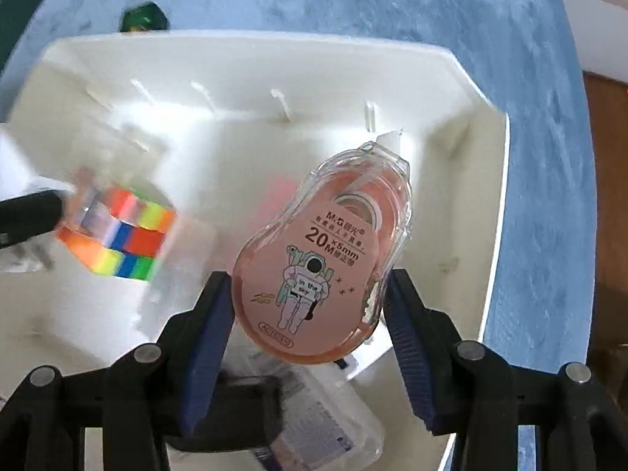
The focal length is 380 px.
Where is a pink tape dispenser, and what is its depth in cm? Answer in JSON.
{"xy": [309, 281], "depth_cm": 10.7}
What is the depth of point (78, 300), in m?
0.242
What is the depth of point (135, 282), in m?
0.239
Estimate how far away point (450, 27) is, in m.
0.259
